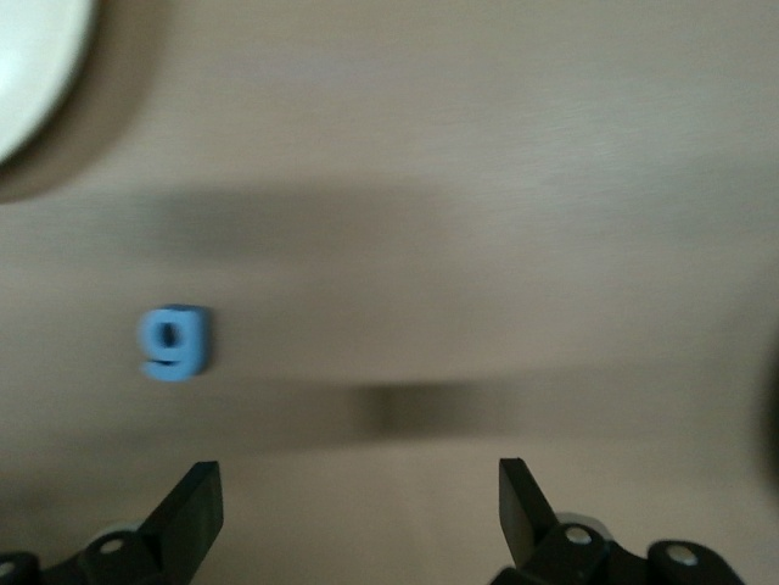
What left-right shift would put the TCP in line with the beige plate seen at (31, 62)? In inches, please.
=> Left 5.0 inches
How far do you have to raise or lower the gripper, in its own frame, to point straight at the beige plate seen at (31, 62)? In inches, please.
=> Up 5.7 inches
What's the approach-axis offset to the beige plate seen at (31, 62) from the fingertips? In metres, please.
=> 0.033 metres
